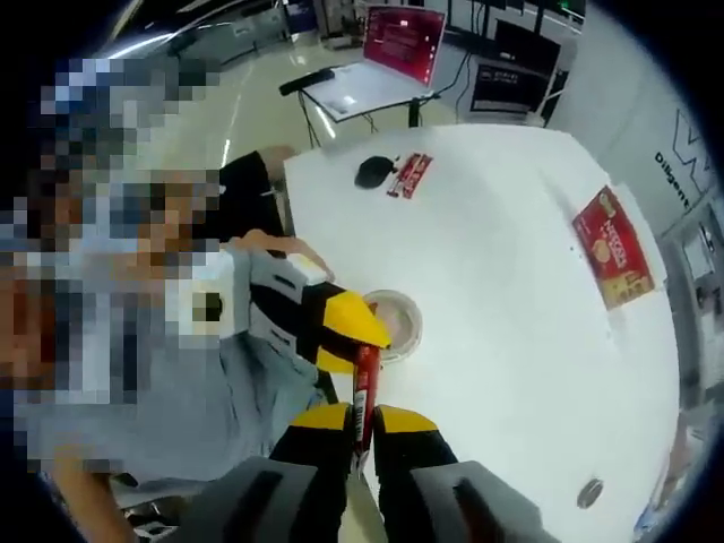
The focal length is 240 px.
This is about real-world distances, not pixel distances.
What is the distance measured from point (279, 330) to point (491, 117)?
7.823 ft

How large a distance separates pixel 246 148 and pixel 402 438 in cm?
219.5

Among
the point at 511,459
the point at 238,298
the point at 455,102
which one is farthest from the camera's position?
the point at 455,102

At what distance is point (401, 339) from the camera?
224 mm

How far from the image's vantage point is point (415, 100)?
1.365ft

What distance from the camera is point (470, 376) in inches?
13.54

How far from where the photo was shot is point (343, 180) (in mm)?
487

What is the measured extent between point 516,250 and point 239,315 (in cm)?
48.0

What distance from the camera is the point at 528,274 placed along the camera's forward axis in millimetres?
388

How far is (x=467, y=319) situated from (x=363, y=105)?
0.496 metres

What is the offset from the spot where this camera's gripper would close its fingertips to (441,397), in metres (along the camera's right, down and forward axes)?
(0.111, 0.108, 0.210)

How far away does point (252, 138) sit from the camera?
63.46 inches

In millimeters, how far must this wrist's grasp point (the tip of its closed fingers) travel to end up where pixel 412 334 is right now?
104

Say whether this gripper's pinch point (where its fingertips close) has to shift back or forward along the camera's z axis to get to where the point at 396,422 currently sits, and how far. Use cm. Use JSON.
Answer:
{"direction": "back", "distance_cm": 4.1}

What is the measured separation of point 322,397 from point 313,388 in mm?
30

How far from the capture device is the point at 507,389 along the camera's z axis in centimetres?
32.9

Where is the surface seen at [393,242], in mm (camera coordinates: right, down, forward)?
(53, -93, 428)

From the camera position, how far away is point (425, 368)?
0.355m

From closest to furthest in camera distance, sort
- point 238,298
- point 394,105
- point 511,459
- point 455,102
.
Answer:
point 238,298, point 511,459, point 394,105, point 455,102

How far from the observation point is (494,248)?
0.410 meters

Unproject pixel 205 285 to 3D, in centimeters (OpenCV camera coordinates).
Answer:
(-11.8, -0.6, 15.0)

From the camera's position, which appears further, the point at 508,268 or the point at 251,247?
the point at 508,268

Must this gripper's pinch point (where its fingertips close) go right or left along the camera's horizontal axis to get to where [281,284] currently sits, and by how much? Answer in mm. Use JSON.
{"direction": "left", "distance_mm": 74}

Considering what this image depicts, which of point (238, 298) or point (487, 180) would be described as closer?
point (238, 298)

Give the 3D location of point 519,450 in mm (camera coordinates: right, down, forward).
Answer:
(276, 278, 288)

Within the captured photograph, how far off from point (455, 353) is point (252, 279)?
314 millimetres

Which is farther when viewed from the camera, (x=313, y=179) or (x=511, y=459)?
(x=313, y=179)
